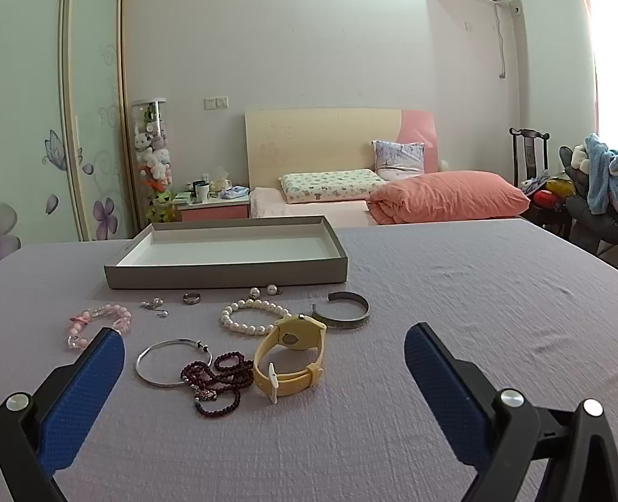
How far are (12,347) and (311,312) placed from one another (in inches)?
13.52

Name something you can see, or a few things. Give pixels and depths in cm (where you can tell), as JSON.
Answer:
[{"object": "pink bead bracelet", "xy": [84, 323]}, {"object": "silver bangle", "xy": [166, 363]}, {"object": "pearl bracelet", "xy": [252, 317]}, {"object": "metal cuff", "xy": [342, 311], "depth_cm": 36.3}, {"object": "shallow grey tray", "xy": [226, 274], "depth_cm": 40.2}, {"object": "yellow watch", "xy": [290, 359], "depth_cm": 28.8}]

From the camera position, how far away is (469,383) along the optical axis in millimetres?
74

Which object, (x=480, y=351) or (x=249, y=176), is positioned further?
(x=249, y=176)

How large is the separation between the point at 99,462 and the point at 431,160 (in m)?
2.634

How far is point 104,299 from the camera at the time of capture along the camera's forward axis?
37.4 centimetres

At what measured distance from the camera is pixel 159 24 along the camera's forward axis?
1.833 m

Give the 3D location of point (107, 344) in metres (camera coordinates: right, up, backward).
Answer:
(-0.061, -0.030, -0.088)

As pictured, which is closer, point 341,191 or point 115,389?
point 115,389

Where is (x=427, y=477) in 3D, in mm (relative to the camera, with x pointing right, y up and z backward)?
(79, -142, -169)

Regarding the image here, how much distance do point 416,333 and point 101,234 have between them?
195.5 centimetres

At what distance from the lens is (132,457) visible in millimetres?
174

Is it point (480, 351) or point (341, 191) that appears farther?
point (341, 191)

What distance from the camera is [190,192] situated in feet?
7.447

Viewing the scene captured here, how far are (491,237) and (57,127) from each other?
1707 millimetres

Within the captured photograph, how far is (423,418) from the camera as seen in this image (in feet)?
0.714

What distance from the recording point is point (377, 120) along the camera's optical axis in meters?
2.313

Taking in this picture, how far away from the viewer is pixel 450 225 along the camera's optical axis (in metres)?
0.643
